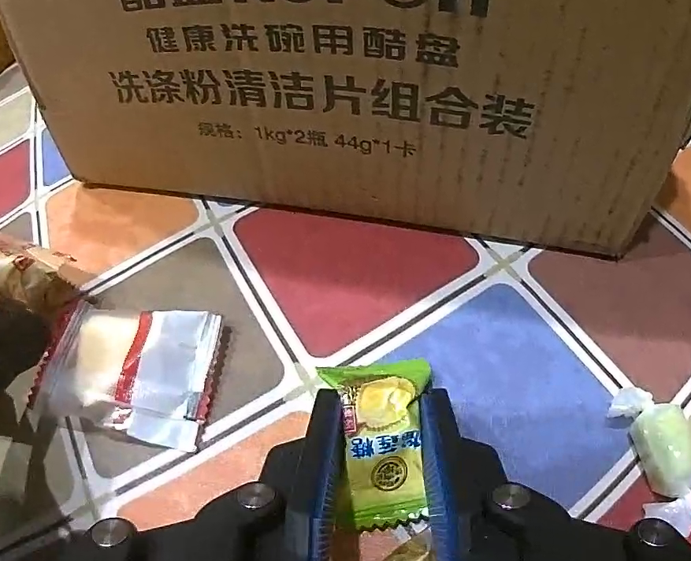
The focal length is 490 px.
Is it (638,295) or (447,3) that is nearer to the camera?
(447,3)

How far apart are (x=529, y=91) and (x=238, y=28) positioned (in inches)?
3.08

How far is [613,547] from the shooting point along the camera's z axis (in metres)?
0.060

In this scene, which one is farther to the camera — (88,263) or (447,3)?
(88,263)

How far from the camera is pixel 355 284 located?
15.6cm

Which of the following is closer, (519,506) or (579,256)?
(519,506)

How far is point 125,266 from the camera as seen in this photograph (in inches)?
6.62

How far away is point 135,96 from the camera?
14.4 centimetres

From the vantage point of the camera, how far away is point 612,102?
104 millimetres

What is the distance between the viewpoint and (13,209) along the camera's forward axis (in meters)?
0.197

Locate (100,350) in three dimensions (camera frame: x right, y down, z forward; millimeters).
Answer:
(-75, 21, 135)

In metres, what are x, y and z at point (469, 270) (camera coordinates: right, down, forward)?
(0.041, -0.003, 0.157)

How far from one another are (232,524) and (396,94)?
0.108 m

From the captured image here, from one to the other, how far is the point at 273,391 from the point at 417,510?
0.173 ft

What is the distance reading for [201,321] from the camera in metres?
0.143

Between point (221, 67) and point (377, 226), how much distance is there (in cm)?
7.7

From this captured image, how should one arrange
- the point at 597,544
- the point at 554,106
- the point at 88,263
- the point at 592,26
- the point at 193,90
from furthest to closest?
the point at 88,263
the point at 193,90
the point at 554,106
the point at 592,26
the point at 597,544

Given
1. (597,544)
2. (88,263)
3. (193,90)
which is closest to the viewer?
(597,544)

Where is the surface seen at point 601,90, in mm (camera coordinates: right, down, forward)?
(63, -47, 102)

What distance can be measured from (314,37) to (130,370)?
0.343 ft

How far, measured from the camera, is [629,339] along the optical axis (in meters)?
0.136

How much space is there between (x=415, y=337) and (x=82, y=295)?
0.387 feet

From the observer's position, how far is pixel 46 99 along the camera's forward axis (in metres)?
0.154
